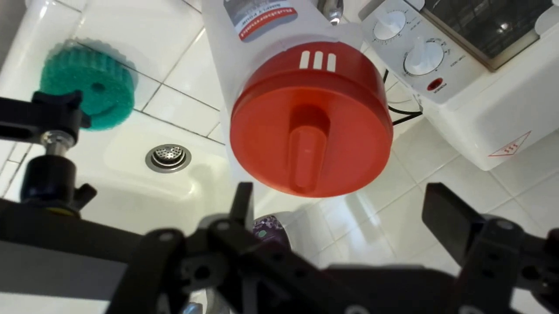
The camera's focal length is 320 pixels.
the lid located at (270,139) camera distance: 234 millimetres
pixel (286,16) distance to camera: 247 millimetres
pixel (47,146) compared to pixel (442,189), nearer: pixel (442,189)
depth reading for pixel (29,49): 358 millimetres
3D dist the lid located at (270,139) to pixel (545,245): 164 millimetres
pixel (545,245) camera range: 110 millimetres
pixel (109,117) depth: 404 millimetres
distance between pixel (109,117) and pixel (442,189): 394 millimetres
